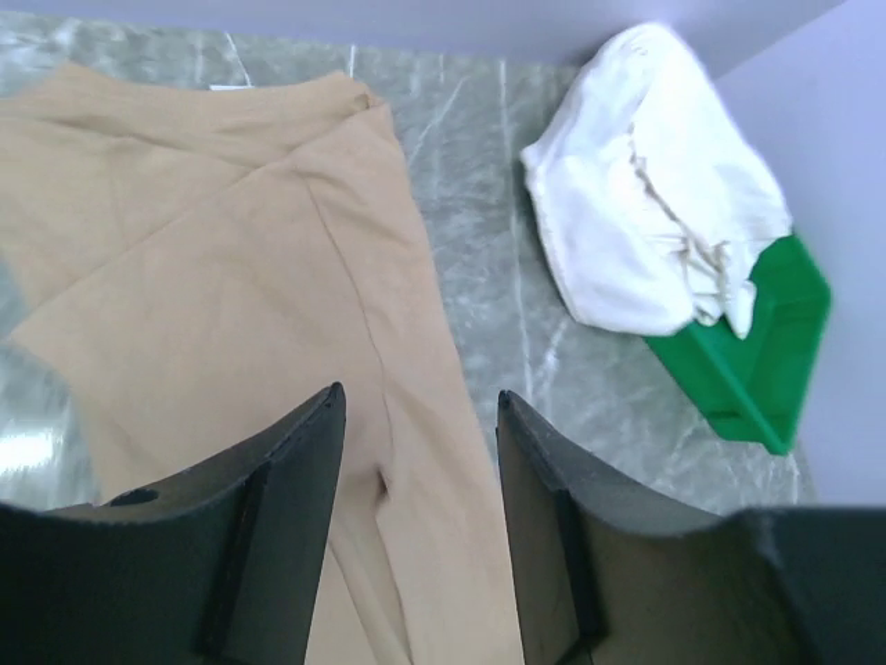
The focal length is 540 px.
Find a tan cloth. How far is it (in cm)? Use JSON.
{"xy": [216, 252], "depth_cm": 32.6}
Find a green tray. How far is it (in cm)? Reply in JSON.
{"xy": [764, 381], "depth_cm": 59.3}
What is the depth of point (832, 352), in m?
0.641
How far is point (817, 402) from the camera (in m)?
0.664
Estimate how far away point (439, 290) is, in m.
0.408
